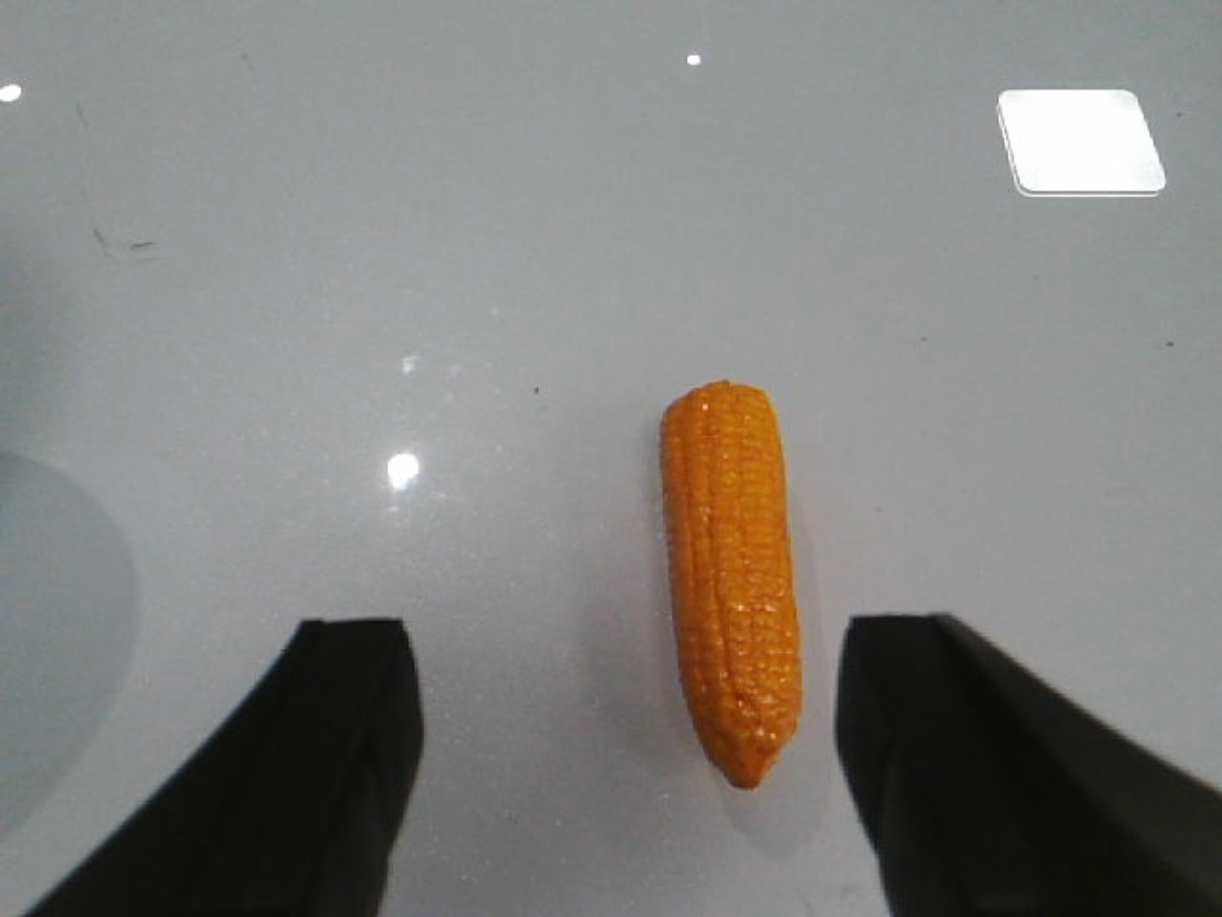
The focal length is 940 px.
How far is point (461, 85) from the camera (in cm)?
48.7
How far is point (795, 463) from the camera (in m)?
0.36
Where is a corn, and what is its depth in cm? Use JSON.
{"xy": [730, 575], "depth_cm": 29.6}
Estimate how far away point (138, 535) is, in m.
0.35
